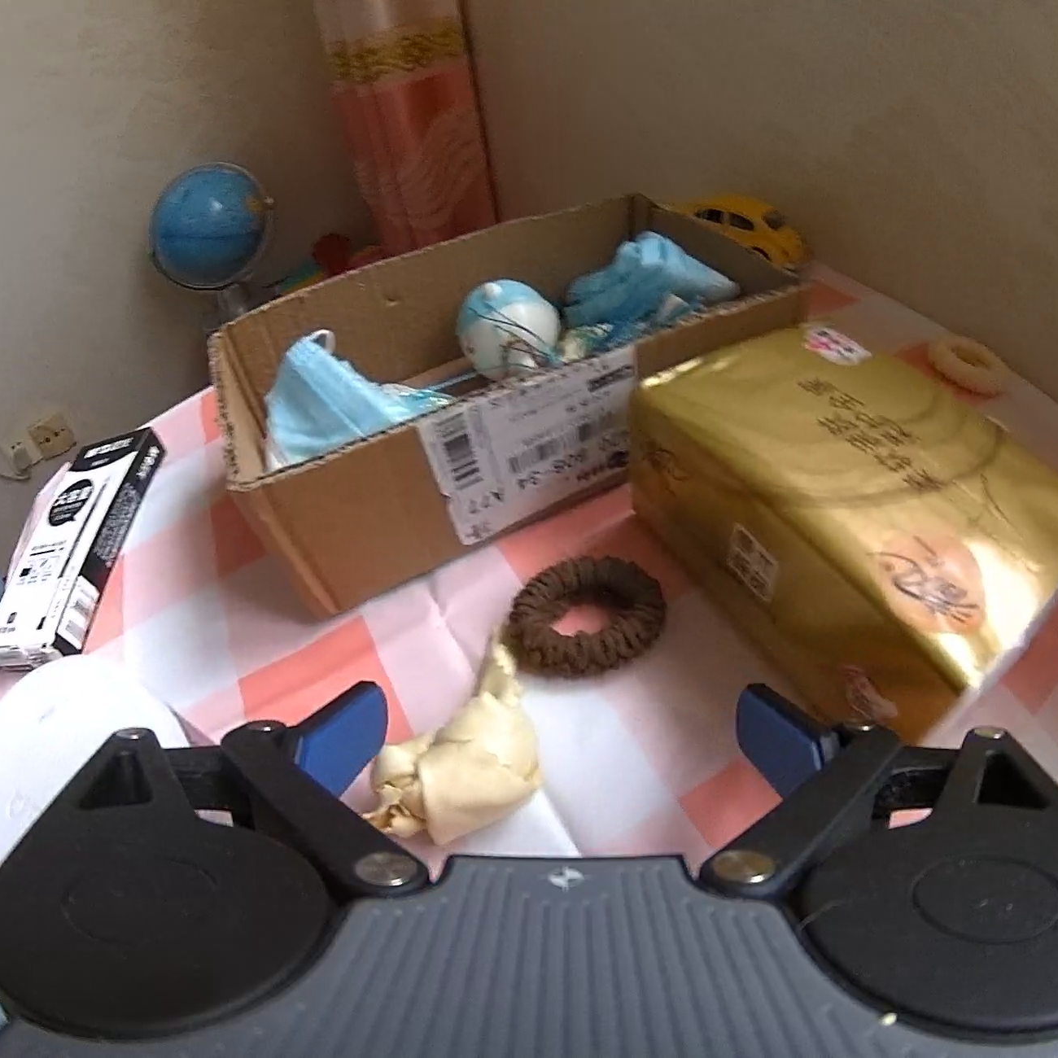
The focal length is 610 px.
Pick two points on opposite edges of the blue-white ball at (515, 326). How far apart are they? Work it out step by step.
Physical size ≈ 4.7 cm
Opposite edges: (457, 337), (559, 318)
Size in pixels = √((559 − 457)² + (337 − 318)²) = 104 px
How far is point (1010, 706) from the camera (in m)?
0.15
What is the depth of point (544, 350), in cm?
25.3
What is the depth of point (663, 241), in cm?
24.1
